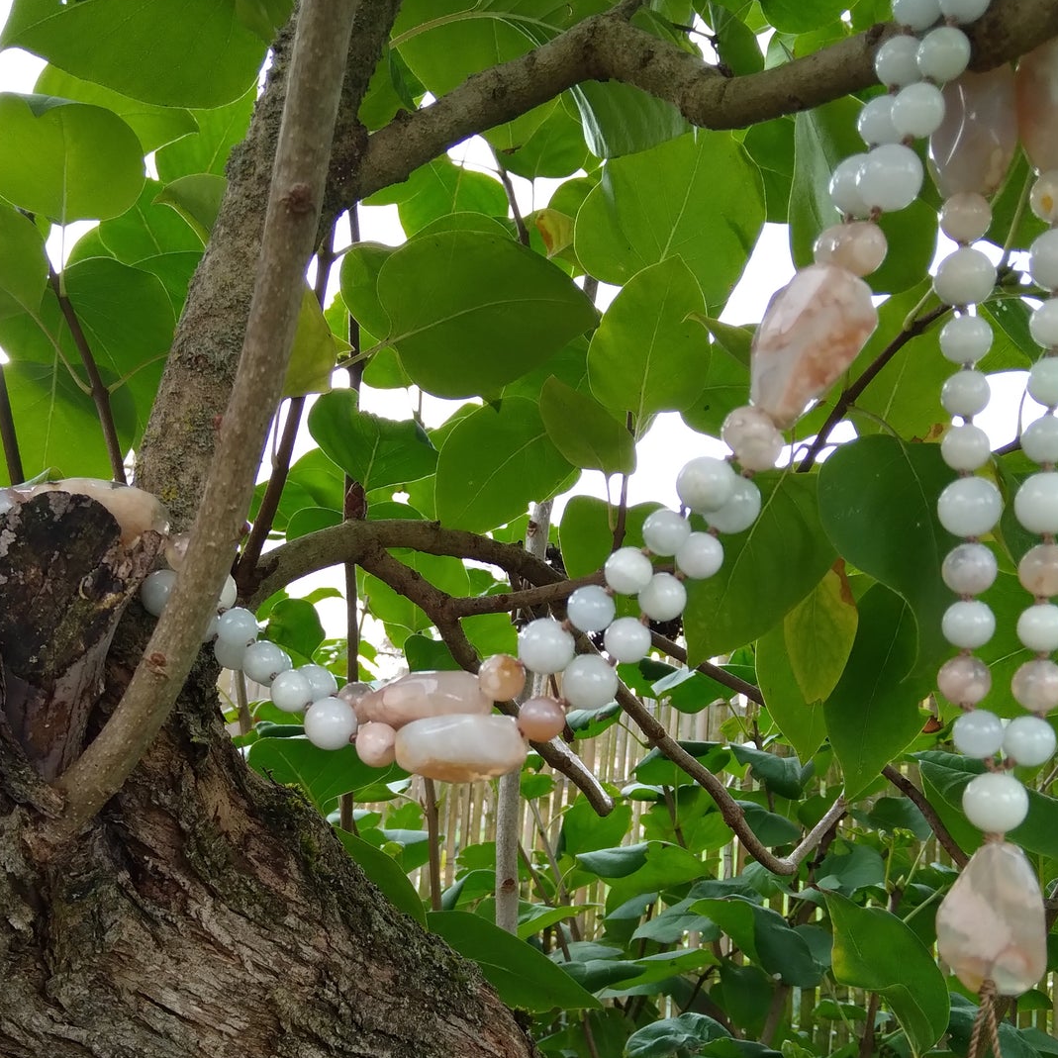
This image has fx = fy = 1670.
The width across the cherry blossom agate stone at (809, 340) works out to 0.016 m.
